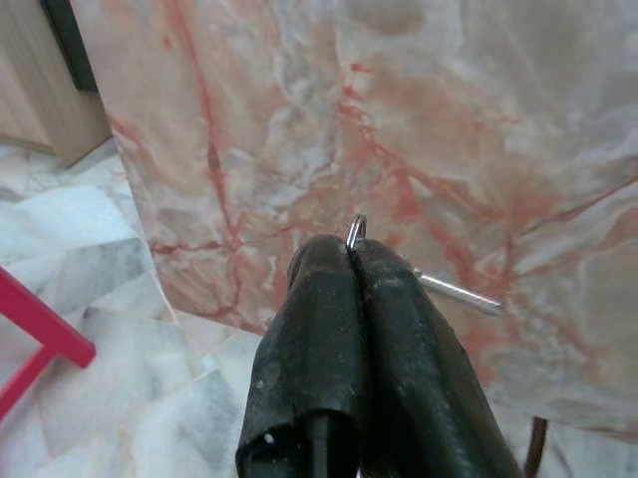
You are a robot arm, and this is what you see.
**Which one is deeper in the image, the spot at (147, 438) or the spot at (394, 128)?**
The spot at (147, 438).

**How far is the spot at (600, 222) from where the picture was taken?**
36.5 cm.

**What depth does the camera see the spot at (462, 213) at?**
40.1 cm.

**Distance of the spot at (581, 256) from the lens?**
39.3 cm.

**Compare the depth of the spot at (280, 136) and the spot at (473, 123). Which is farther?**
The spot at (280, 136).

